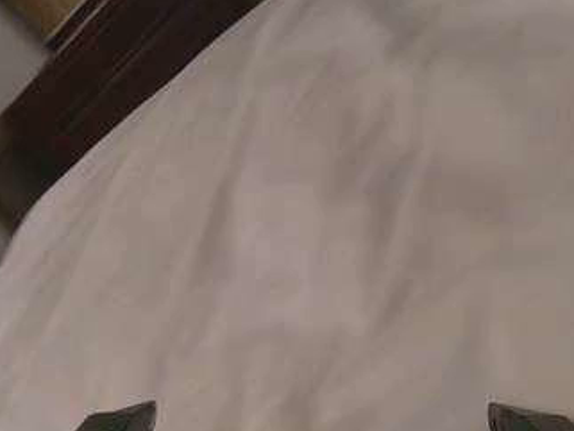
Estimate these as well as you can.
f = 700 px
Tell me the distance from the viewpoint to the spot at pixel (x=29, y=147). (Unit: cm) 307.4
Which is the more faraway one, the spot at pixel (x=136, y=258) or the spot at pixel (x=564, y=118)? spot at pixel (x=136, y=258)
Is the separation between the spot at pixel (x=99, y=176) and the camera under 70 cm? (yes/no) No
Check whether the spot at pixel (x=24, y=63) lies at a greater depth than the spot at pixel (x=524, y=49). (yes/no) Yes
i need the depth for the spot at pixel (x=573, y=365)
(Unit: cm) 21.0
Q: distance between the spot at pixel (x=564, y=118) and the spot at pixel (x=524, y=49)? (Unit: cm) 9.5
